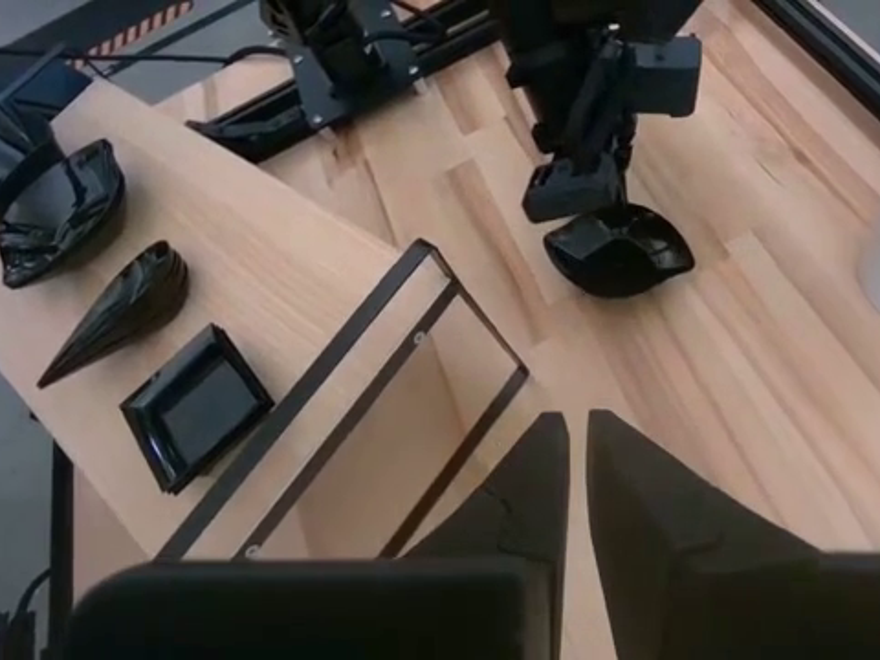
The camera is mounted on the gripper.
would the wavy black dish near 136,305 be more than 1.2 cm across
yes
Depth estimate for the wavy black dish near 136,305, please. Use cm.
Somewhere near 32.6 cm.
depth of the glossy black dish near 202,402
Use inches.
Roughly 11.8 in from the viewpoint.
